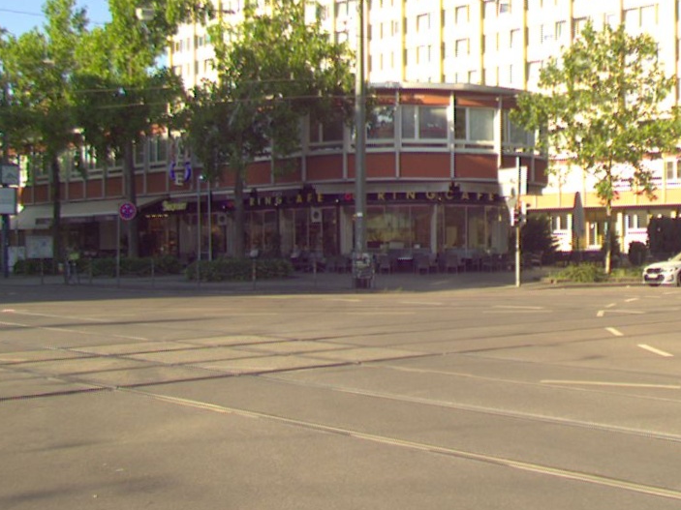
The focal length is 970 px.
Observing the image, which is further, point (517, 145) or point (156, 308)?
point (517, 145)

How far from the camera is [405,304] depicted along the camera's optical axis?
1114cm

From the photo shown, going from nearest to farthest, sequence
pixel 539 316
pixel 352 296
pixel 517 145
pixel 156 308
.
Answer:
pixel 539 316, pixel 156 308, pixel 352 296, pixel 517 145

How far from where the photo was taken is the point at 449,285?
46.8ft

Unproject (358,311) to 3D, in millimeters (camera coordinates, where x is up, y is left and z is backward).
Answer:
(-587, -217, -10426)

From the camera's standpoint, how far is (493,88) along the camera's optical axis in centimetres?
4198

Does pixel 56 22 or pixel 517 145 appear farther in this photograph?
pixel 56 22

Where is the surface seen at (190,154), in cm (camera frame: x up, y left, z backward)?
(504, 758, -5078)

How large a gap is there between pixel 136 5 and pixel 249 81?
1081cm

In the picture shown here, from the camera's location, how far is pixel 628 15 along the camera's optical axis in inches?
1472

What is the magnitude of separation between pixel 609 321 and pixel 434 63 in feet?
108

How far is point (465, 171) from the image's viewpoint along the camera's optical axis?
4373 centimetres

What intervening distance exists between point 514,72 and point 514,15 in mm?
42939

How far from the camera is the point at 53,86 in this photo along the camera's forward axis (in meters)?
50.1

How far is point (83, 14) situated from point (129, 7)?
2530 millimetres

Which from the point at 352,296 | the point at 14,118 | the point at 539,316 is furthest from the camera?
the point at 14,118

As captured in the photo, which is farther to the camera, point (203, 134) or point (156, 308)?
point (203, 134)

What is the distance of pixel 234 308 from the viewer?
35.2 feet

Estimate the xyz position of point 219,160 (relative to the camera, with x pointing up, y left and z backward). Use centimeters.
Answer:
(454, 585, -4857)

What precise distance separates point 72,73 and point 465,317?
39802 mm

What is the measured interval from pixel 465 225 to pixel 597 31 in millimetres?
10323

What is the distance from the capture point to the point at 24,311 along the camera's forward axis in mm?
10532

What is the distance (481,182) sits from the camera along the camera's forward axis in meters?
50.2
